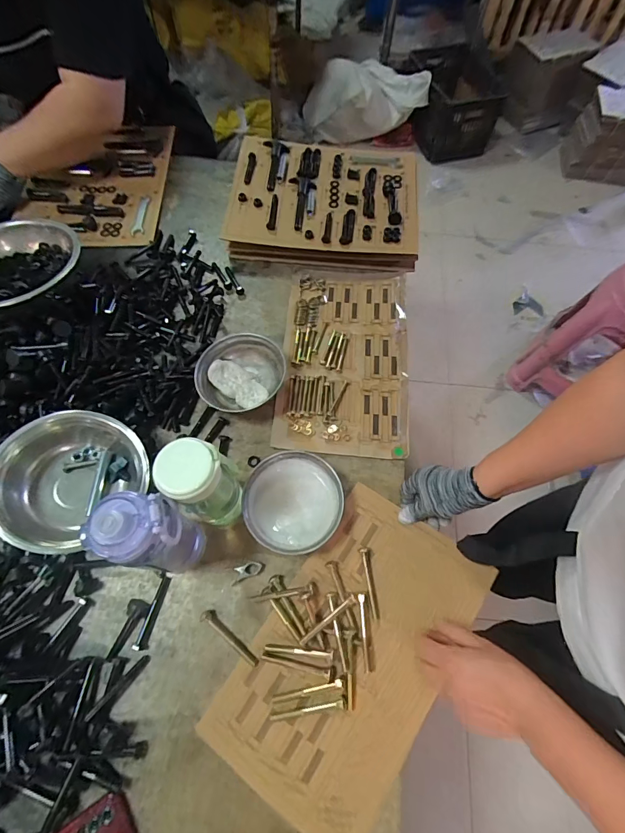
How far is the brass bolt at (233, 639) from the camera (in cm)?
51.9
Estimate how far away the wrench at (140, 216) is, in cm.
85.7
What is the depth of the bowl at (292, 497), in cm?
57.6
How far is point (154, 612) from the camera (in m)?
0.527
